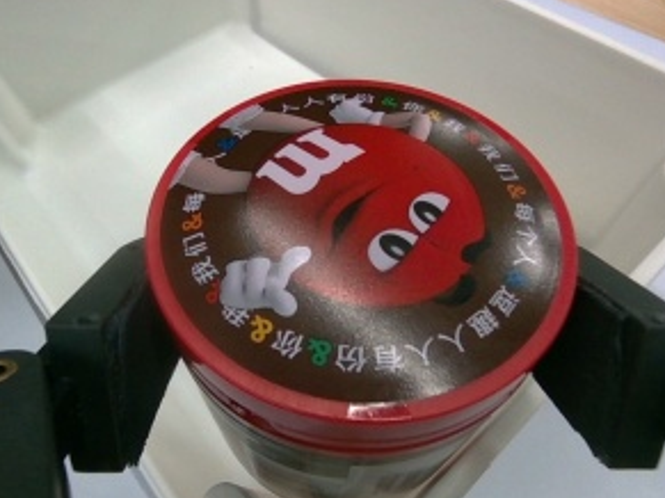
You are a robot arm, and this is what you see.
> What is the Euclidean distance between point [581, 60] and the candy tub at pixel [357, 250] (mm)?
158
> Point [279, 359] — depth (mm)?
67
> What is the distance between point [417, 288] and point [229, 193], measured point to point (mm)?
34
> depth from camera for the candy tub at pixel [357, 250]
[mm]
77
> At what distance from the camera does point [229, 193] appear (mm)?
82
